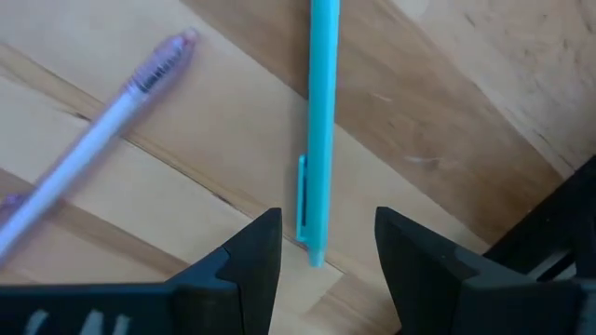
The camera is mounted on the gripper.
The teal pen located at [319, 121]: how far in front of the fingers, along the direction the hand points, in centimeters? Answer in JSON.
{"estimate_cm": 1.4}
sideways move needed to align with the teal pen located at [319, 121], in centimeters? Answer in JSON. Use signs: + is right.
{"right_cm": -0.5}
